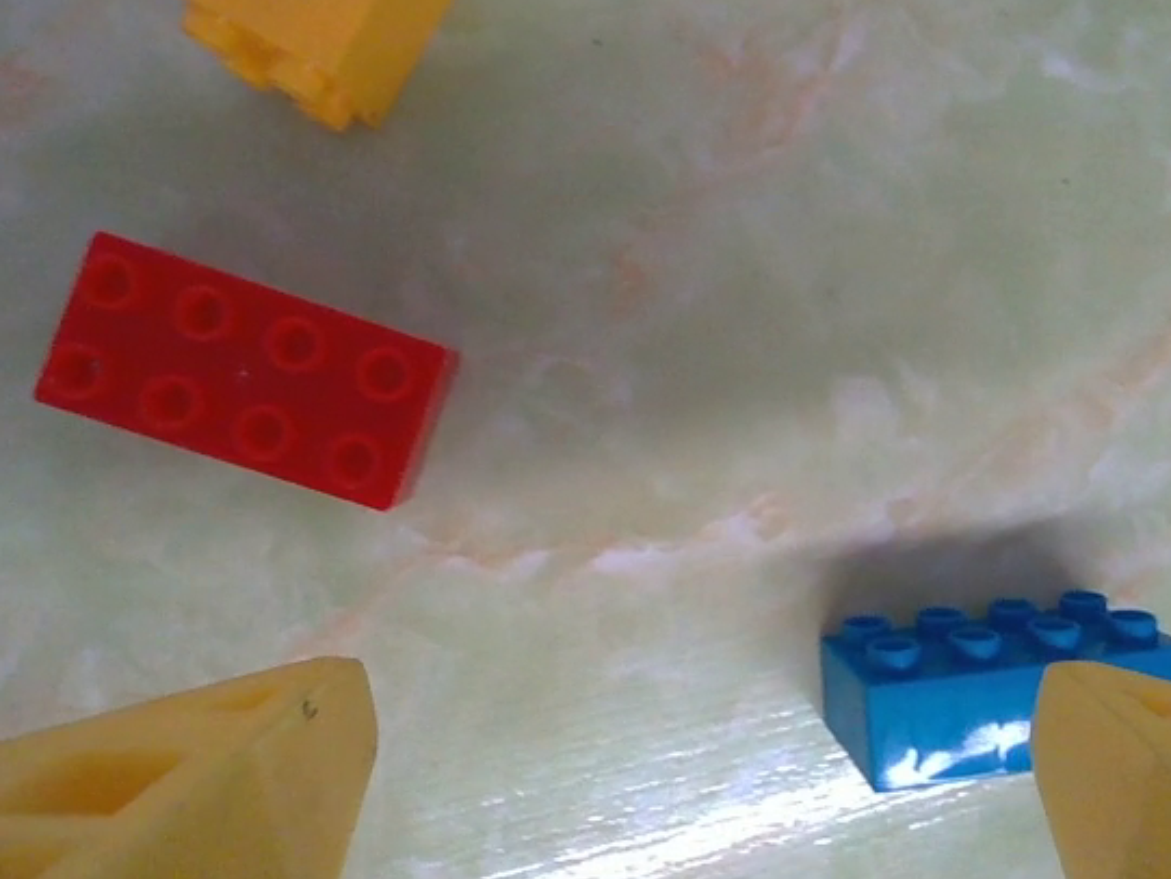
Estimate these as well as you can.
1. Reading the picture downward from its upper edge, which comes last, the red two-by-four or the blue brick at [1007, 689]?
the blue brick
2. From the camera's view, which side of the red two-by-four should I push, left or right, to slide it toward the blue brick at [1007, 689]?
left
3. If the red two-by-four's image x-coordinate (increasing rightward) were mistakenly reported using the blue brick at [1007, 689]'s, would the value be too small or too large?
too large
